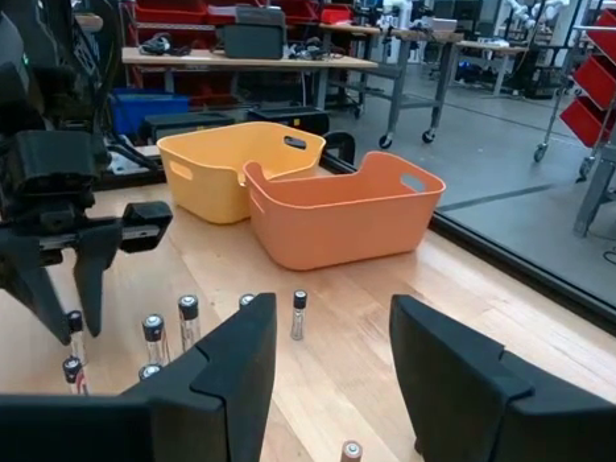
Along the camera's viewing axis, the surface at 383,147 is 373 cm out.
The surface at 517,71 lies at roughly 568 cm from the camera.
From the camera's viewpoint, the closer of the surface at 467,359 and the surface at 79,325 is the surface at 467,359.
The surface at 260,71 is at a depth of 317 cm.
Measured from the camera, the surface at 309,438 is 27 cm away.
